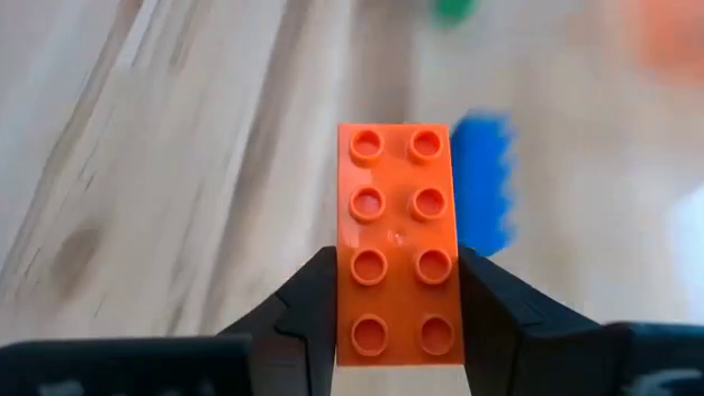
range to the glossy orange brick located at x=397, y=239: 9.1 cm
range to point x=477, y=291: 7.6 cm
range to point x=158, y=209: 18.0 cm
